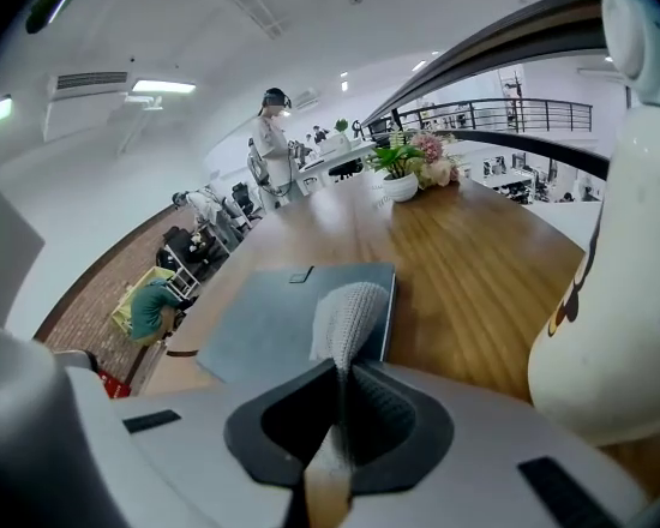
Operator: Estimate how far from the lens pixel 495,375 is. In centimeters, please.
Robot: roughly 7 centimeters
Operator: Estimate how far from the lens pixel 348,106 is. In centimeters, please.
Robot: roughly 385 centimeters
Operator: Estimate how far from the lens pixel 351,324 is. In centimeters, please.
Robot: roughly 9 centimeters
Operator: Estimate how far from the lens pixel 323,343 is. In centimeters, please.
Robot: roughly 10 centimeters
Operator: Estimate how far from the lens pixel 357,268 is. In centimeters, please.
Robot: roughly 18 centimeters
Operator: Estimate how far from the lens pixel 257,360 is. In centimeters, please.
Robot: roughly 14 centimeters
